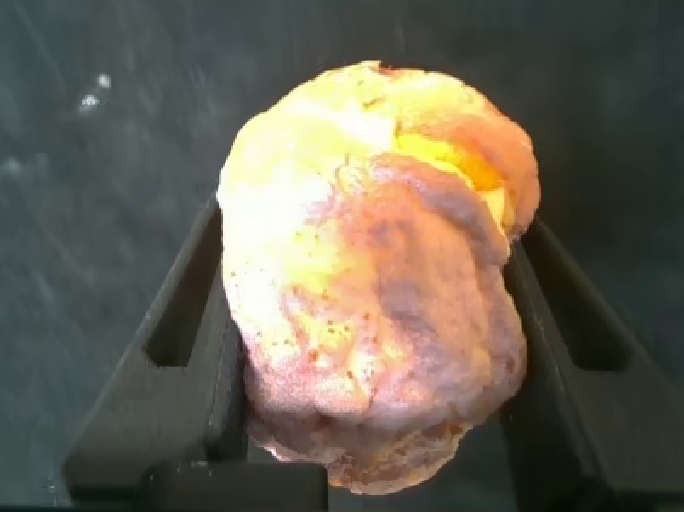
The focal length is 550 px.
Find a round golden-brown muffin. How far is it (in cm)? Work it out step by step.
Pixel: (378, 191)
Opposite edges: (224, 266), (504, 288)
Size in the image = √((504 - 224)² + (288 - 266)²) = 281 px
Physical size ≈ 4.2 cm
Depth = focal length × physical size / size in the image = 550 × 4.2 / 281 = 8.2 cm
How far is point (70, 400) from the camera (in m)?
0.15
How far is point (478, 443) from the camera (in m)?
0.16
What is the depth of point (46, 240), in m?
0.13
